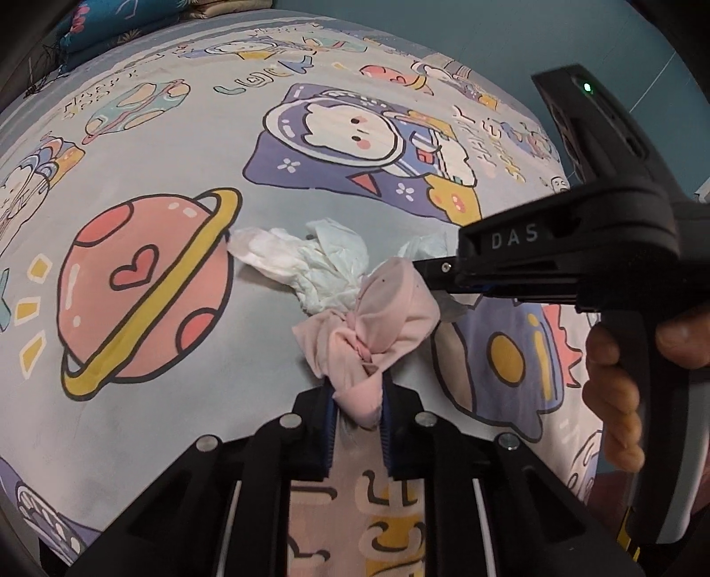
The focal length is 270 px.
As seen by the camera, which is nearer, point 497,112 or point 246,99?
point 246,99

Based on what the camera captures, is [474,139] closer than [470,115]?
Yes

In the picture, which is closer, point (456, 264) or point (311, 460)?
point (311, 460)

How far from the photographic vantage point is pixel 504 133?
44.0 centimetres

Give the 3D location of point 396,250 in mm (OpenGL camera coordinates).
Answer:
(31, 39, -208)

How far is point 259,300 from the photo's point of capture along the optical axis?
15.8 cm

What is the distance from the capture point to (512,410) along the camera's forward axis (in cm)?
17.5

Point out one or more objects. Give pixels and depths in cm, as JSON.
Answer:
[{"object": "cartoon-print bed sheet", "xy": [177, 311], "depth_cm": 13.9}, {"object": "pink cloth", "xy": [377, 329], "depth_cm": 11.6}]

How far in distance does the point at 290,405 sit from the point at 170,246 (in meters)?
0.13

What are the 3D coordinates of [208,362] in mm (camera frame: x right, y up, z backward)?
(-81, -33, -132)

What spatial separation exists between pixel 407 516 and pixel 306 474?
108mm

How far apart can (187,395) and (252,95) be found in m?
0.35

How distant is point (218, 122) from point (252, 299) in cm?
22.6

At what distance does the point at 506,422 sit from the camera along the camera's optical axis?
169 millimetres

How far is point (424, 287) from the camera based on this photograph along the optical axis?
4.85 inches

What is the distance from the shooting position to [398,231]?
0.22 metres

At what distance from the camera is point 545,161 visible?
1.552ft

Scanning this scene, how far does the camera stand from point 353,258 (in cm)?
16.1
